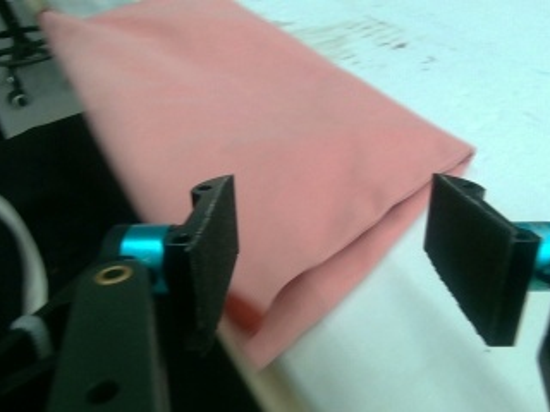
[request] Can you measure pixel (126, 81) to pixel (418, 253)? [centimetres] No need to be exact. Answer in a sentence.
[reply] A straight line from pixel (126, 81) to pixel (418, 253) would be 22 centimetres long.
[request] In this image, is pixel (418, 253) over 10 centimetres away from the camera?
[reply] yes
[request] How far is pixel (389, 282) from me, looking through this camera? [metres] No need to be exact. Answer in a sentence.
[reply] Pixel (389, 282) lies at roughly 0.17 metres from the camera.
